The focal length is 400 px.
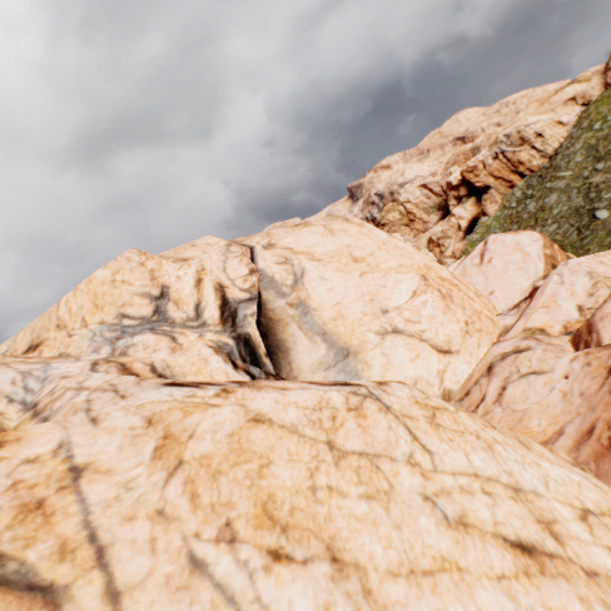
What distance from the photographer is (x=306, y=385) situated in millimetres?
6811

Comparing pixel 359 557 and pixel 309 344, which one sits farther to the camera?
pixel 309 344

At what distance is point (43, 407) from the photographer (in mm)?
5509

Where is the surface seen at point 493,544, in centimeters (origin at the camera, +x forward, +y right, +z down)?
(484, 211, 267)

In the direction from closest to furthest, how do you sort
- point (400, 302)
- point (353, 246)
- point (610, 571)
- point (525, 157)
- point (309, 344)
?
point (610, 571) → point (309, 344) → point (400, 302) → point (353, 246) → point (525, 157)

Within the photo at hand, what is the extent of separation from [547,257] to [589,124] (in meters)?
37.1

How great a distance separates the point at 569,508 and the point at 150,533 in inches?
210

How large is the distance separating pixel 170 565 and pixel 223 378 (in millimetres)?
4788

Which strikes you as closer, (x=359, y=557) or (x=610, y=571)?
(x=359, y=557)

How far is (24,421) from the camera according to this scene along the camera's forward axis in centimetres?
543

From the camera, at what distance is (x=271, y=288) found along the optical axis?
1305 cm

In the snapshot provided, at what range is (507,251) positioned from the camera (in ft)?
53.4

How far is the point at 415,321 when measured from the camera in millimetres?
12858

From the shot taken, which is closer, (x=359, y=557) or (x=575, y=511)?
(x=359, y=557)

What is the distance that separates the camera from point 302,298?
42.4 feet

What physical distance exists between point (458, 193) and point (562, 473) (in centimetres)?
5161

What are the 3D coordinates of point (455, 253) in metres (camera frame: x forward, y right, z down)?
(48.48, 17.81, -6.35)

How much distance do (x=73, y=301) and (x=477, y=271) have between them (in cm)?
1498

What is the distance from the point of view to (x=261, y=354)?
9917mm

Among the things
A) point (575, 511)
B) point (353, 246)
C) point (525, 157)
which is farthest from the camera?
point (525, 157)

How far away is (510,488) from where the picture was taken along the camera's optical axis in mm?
5701

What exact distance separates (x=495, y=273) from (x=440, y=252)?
1458 inches

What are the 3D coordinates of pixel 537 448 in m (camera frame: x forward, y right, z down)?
(6.98, 3.81, 2.33)
